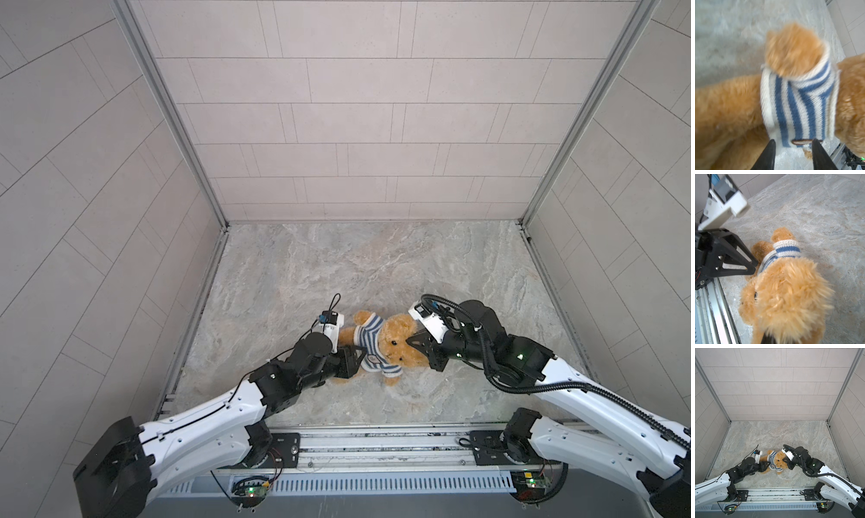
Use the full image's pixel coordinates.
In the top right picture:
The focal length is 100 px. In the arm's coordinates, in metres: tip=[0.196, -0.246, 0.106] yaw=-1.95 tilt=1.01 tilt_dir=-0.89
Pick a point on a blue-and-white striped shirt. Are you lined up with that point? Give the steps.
Blue-and-white striped shirt: pixel (799, 100)
Where the gripper would land if it went straight down: (781, 142)
Gap right in the image: about -0.001 m
Gap up in the image: about 0.037 m
Image right, in the arm's axes = (cos(yaw), sin(yaw)) = (cos(-1.95), sin(-1.95)) = (-0.370, -0.929)
Image up, in the arm's axes = (-sin(yaw), cos(yaw)) = (0.929, -0.370)
Move = gap right * image right + gap up * image up = -0.001 * (-0.370, -0.929) + 0.037 * (0.929, -0.370) = (0.035, -0.013) m
Goal = tip + move = (0.196, -0.246) + (0.035, -0.013) = (0.231, -0.259) m
Length of the move = sqrt(0.035^2 + (-0.013)^2) = 0.037 m
Lined up (within 0.02 m)? 0.037 >= 0.02, so no
